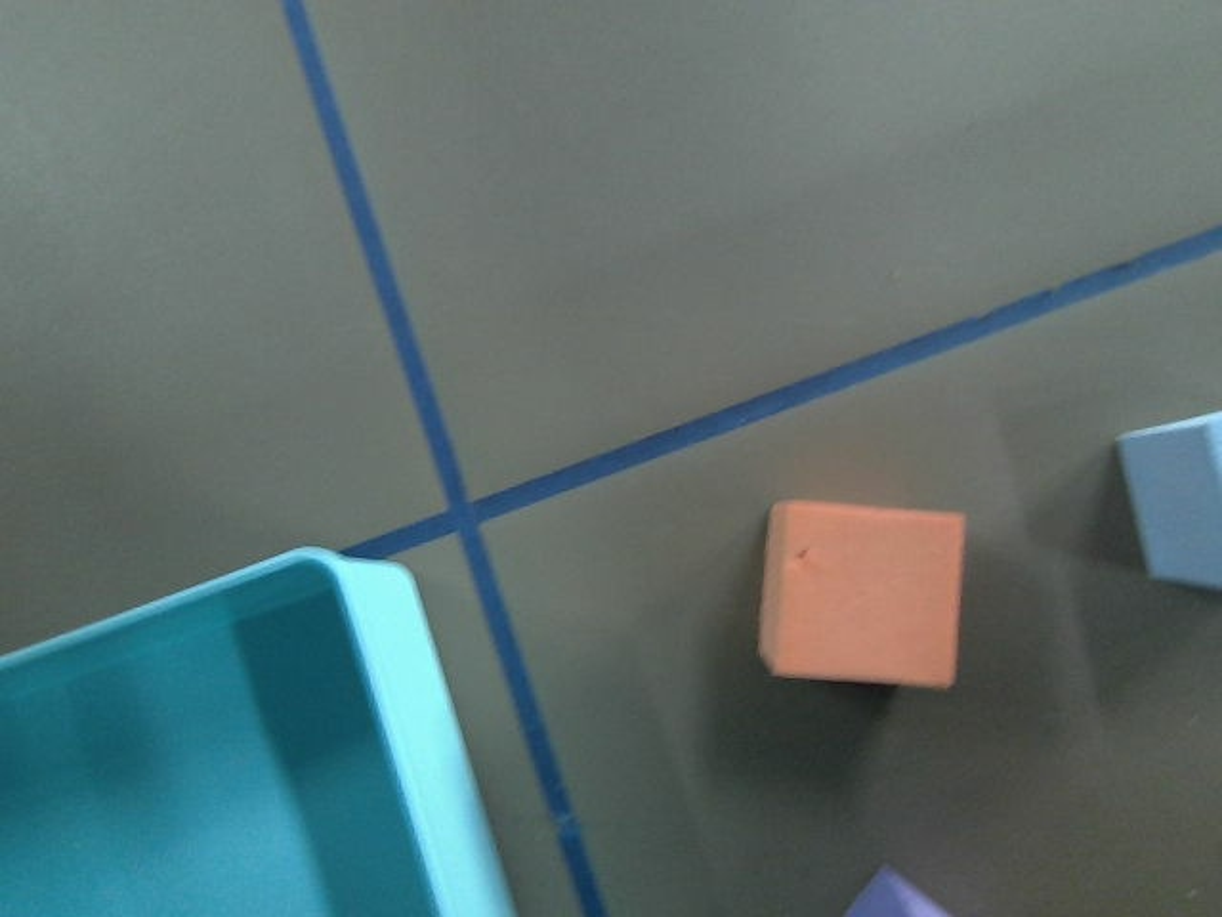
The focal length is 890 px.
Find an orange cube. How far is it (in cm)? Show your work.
Location: (863, 589)
Edge pixels: (855, 681), (868, 507)
Size in the image = sqrt((868 - 855)**2 + (681 - 507)**2) = 174 px
Actual size ~ 6.2 cm
Depth = focal length * actual size / size in the image = 890 * 6.2 / 174 = 31.7 cm
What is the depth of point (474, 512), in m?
0.386
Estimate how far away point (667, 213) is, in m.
0.389
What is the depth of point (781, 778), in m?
0.373
